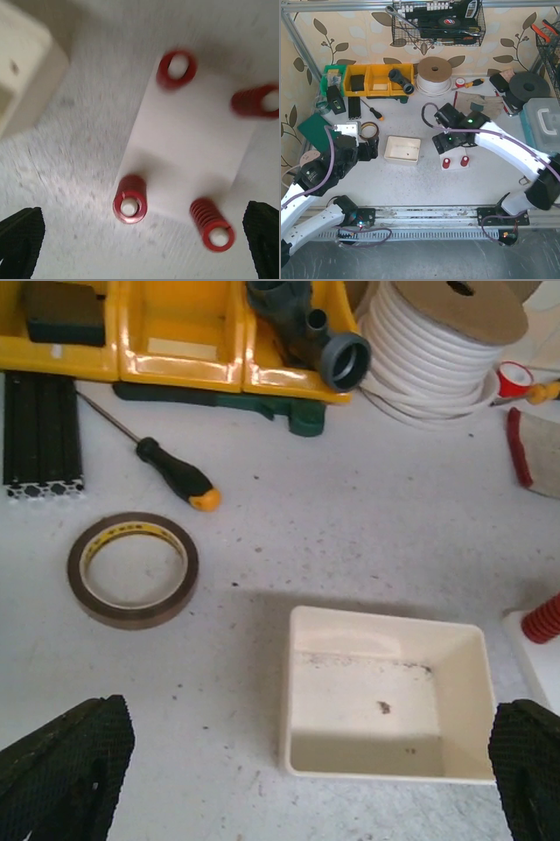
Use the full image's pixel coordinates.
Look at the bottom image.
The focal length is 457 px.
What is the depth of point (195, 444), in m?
0.462
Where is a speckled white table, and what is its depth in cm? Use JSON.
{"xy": [317, 532], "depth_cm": 43.9}
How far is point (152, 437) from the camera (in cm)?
45.5
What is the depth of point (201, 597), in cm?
37.9
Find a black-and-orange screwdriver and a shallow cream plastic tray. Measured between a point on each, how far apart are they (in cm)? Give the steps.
Black-and-orange screwdriver: pixel (172, 474), depth ≈ 40.9 cm
Shallow cream plastic tray: pixel (463, 703), depth ≈ 35.5 cm
Offset across the image ≈ 31.1 cm
Depth offset = 40.9 − 35.5 = 5.4 cm
Total distance = √(offset across the image² + depth offset²) = √(31.1² + 5.4²) = 31.6 cm
